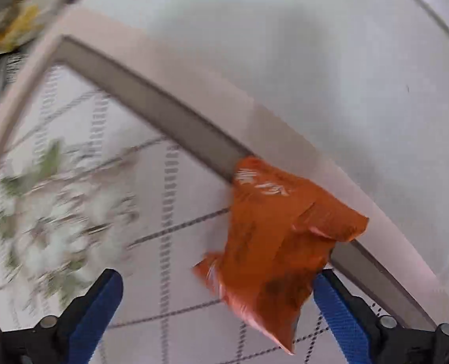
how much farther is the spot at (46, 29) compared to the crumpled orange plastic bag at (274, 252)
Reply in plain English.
About 0.048 m.
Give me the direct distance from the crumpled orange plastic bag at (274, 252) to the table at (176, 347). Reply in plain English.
approx 0.110 m
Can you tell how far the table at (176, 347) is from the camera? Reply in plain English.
Somewhere near 0.138 m.
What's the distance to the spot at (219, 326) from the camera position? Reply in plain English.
0.138 m from the camera.
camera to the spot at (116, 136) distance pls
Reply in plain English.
Roughly 0.140 m from the viewpoint.
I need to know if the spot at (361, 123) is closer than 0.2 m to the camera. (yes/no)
yes
